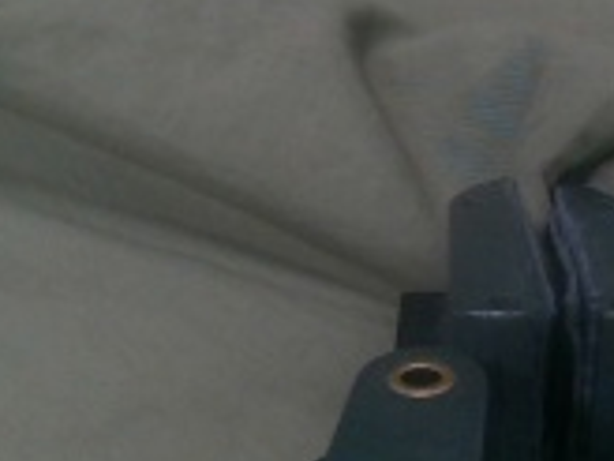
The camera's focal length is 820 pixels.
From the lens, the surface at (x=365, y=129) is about 0.141 meters away.
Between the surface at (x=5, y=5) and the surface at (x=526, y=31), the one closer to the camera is the surface at (x=526, y=31).
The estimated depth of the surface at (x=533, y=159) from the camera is 0.125 meters.
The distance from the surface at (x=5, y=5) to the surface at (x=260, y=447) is 0.106 meters.
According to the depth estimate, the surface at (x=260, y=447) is 0.126 meters from the camera.
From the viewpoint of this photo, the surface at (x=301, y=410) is 0.128 meters away.
